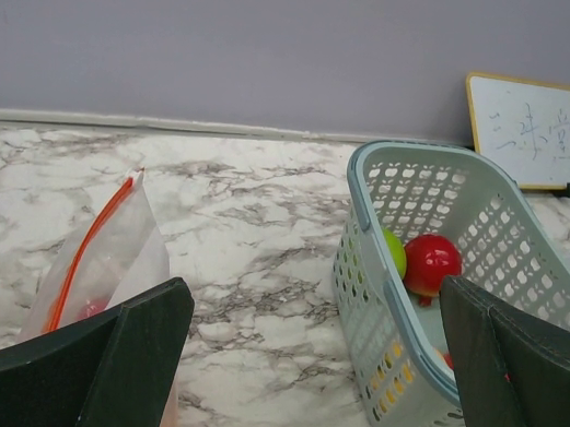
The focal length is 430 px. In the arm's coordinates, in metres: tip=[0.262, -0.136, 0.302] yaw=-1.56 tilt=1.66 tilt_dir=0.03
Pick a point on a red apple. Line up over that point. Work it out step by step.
Red apple: pixel (434, 260)
Spot straight below the gripper: below the picture
Offset right in the picture ≈ 0.190 m
Offset up in the picture ≈ 0.238 m
Picture right, in the arm's axes = (cos(yaw), sin(yaw)) = (cos(-1.56), sin(-1.56)) = (0.011, -1.000)
Picture up, in the arm's axes = (-sin(yaw), cos(yaw)) = (1.000, 0.011)
Move = offset right × picture right + offset up × picture up = 0.190 × (0.011, -1.000) + 0.238 × (1.000, 0.011) = (0.240, -0.187) m
Goal = tip + move = (0.262, -0.136) + (0.240, -0.187) = (0.502, -0.323) m
Distance to move = √(0.240² + (-0.187)²) = 0.304 m
Already lined up (within 0.02 m)? 0.304 ≥ 0.02, so no
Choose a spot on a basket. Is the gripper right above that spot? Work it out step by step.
Basket: pixel (413, 189)
Spot straight below the gripper: below the picture
Offset right in the picture ≈ 0.151 m
Offset up in the picture ≈ 0.298 m
Picture right, in the arm's axes = (cos(yaw), sin(yaw)) = (cos(-1.56), sin(-1.56)) = (0.011, -1.000)
Picture up, in the arm's axes = (-sin(yaw), cos(yaw)) = (1.000, 0.011)
Move = offset right × picture right + offset up × picture up = 0.151 × (0.011, -1.000) + 0.298 × (1.000, 0.011) = (0.300, -0.148) m
Goal = tip + move = (0.262, -0.136) + (0.300, -0.148) = (0.562, -0.284) m
Distance to move = √(0.300² + (-0.148)²) = 0.335 m
Lined up (within 0.02 m)? 0.335 ≥ 0.02, so no
